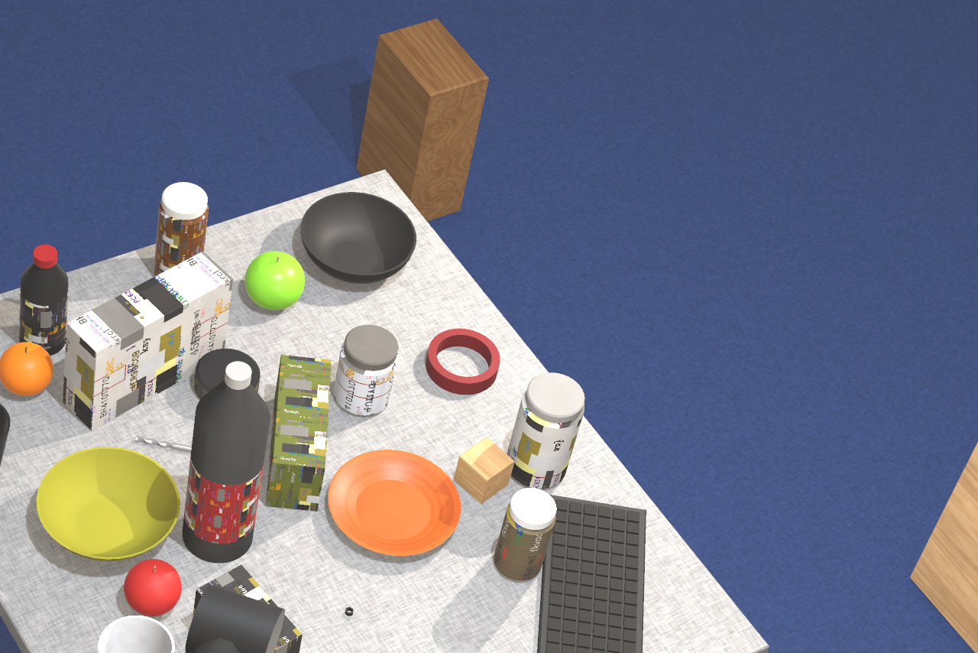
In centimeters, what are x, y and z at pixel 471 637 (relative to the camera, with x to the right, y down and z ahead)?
(-2.2, 38.2, 282.6)

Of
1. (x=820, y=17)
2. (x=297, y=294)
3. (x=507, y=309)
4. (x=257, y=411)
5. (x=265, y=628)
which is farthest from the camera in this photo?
(x=820, y=17)

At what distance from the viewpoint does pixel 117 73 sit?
4.690 metres

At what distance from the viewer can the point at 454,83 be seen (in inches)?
168.94

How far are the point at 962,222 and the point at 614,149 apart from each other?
745 mm

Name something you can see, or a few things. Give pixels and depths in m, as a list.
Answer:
- jar [545, 430]: 2.912 m

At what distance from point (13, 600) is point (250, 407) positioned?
0.386 metres

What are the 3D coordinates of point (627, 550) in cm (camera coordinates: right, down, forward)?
(17.7, 28.6, 293.8)

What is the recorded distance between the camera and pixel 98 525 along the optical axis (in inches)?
111.90

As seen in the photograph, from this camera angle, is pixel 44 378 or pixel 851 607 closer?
pixel 44 378

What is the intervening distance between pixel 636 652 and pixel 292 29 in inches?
92.95

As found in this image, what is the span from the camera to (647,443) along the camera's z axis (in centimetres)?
424.6

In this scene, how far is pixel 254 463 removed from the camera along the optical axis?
106.99 inches

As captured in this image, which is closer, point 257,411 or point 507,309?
point 257,411

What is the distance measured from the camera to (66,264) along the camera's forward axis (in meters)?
4.309

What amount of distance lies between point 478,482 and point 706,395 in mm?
1468

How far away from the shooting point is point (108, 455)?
2877 mm

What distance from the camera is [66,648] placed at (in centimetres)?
271.9
